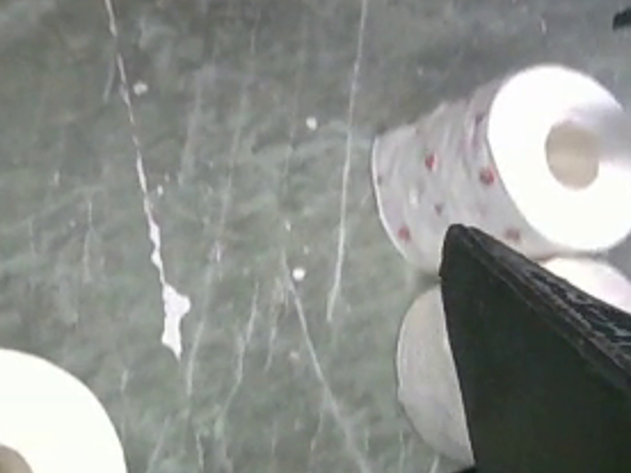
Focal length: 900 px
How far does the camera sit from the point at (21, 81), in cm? 46.6 cm
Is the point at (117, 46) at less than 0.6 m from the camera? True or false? true
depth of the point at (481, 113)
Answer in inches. 19.0 in
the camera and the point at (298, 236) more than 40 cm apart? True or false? true
